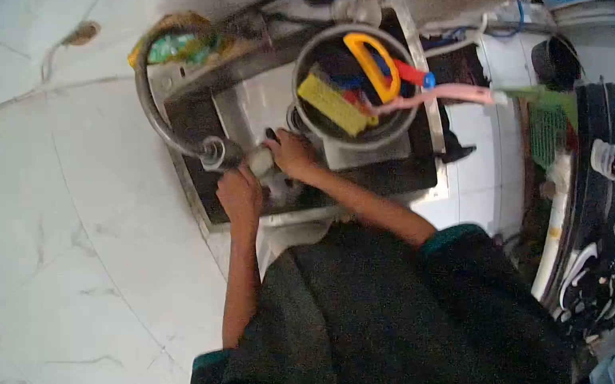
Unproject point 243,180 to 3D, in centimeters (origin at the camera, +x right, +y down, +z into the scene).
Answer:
(-10.9, -2.0, 40.8)

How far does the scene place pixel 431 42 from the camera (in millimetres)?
917

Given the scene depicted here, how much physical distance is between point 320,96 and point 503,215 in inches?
51.56

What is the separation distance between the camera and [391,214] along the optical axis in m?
0.332

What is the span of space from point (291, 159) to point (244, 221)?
0.443 ft

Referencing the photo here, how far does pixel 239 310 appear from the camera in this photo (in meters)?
0.360

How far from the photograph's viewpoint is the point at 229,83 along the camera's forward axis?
657mm

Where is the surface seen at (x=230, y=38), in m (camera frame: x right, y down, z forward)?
(-0.150, -0.313, 0.409)

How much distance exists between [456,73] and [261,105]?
89.1 cm

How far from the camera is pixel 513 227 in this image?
1021 millimetres

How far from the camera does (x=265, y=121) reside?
677 millimetres

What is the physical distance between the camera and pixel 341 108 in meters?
0.378

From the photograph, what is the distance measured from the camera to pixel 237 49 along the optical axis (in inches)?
16.36

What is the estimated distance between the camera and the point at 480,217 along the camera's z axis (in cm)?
115.8

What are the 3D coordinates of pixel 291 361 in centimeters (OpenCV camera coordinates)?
(-1.8, 23.1, 27.7)

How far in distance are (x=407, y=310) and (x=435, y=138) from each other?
0.300 metres

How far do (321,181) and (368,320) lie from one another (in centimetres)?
22.7
